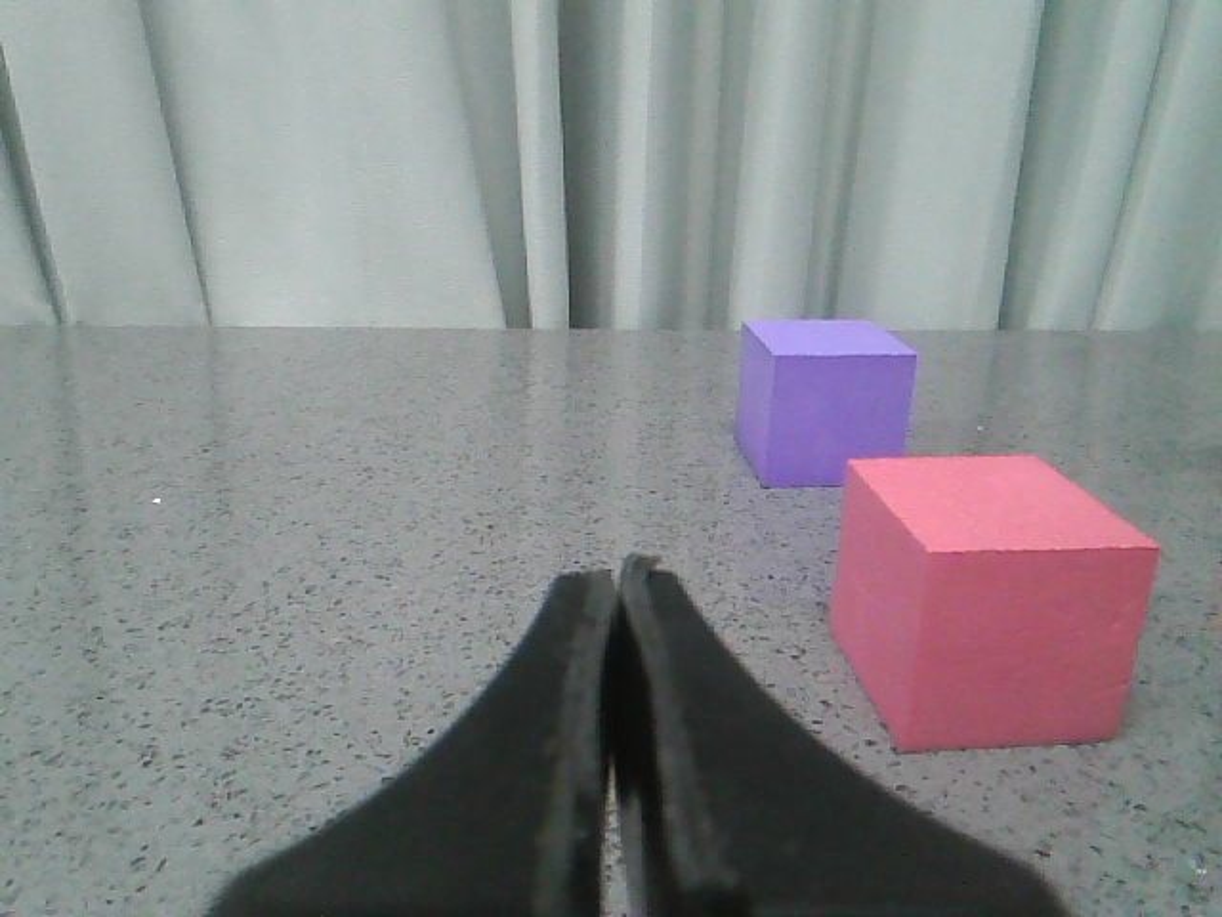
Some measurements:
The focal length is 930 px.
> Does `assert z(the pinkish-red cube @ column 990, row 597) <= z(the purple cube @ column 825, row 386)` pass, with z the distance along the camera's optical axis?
yes
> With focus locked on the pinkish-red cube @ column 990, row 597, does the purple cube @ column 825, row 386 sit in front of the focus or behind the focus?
behind the focus
